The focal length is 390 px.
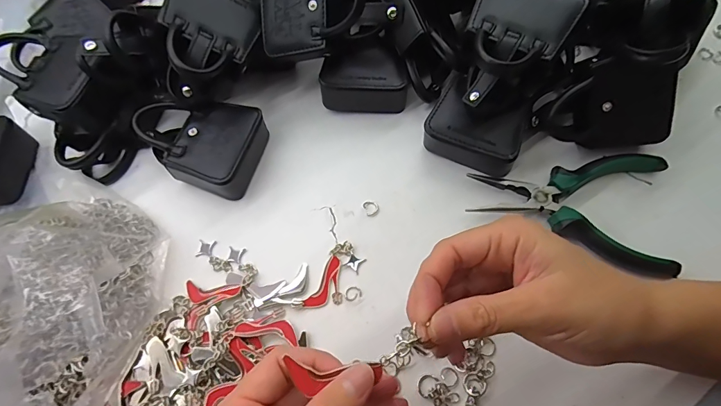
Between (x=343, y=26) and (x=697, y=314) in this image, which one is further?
(x=343, y=26)

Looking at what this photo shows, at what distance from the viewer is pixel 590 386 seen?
10.09 inches

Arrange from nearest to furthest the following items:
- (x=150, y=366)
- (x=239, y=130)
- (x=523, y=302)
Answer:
(x=523, y=302), (x=150, y=366), (x=239, y=130)

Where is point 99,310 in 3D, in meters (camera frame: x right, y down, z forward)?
(-0.192, 0.079, 0.290)

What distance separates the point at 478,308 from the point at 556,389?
0.443ft

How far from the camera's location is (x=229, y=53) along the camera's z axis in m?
0.31

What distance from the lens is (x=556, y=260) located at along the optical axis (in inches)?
7.43

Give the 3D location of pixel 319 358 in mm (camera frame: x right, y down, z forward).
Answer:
(-20, 78, 194)

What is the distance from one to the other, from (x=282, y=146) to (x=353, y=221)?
99 mm

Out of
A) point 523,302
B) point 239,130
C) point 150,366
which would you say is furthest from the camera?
point 239,130

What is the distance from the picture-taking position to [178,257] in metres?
0.32

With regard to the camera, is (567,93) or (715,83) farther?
(715,83)

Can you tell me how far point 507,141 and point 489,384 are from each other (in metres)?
0.18

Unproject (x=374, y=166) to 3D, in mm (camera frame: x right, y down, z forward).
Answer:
(12, -32, 341)

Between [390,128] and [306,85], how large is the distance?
0.10m

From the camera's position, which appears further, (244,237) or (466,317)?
(244,237)

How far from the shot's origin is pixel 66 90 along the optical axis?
0.31 m

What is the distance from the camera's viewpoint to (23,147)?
362 mm

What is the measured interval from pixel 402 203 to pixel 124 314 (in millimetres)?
230

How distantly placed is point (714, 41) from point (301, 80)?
39.3 cm

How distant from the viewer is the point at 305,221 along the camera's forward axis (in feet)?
1.06

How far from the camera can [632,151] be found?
12.41 inches

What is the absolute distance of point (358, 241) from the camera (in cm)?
31.3
